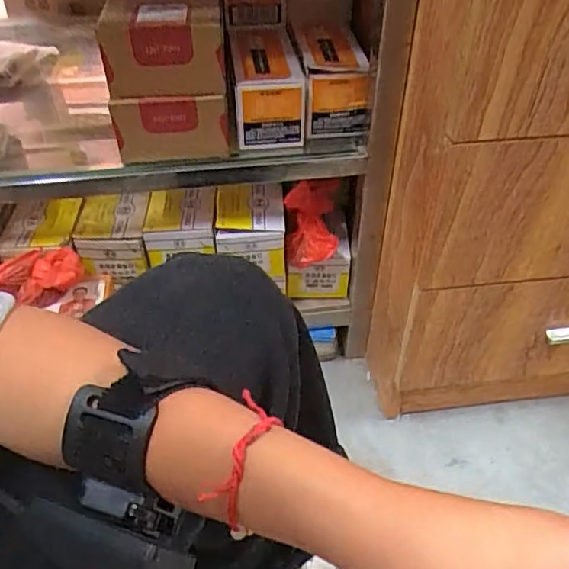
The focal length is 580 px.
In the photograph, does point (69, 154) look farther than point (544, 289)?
Yes

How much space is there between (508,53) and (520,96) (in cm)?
4.0

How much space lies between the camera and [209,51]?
1.705ft

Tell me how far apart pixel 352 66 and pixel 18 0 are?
546 millimetres

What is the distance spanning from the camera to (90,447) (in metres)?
0.221

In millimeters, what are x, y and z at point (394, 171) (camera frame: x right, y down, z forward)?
(117, -120, 614)

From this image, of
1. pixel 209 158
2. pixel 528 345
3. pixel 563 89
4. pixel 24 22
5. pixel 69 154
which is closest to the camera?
pixel 563 89

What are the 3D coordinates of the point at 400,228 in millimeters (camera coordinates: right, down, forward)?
(126, -61, 632)

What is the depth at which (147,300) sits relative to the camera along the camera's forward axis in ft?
0.967

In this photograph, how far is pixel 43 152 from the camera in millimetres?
1009

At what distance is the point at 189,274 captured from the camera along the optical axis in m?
0.307

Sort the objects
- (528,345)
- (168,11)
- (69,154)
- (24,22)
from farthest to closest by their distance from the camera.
(69,154), (24,22), (528,345), (168,11)

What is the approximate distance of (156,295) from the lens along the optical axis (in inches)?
11.67

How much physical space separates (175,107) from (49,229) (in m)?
0.223

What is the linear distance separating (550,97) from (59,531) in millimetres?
442

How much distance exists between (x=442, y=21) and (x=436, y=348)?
0.347m

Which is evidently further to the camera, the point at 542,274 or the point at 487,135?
the point at 542,274

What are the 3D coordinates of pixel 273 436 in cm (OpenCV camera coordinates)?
(-0.4, 5.3, 20.3)

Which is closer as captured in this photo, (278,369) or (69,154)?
(278,369)

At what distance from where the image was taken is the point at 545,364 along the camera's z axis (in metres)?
0.706

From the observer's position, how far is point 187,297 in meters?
0.295

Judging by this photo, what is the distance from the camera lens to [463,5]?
43.3 cm

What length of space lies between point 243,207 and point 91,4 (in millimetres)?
426
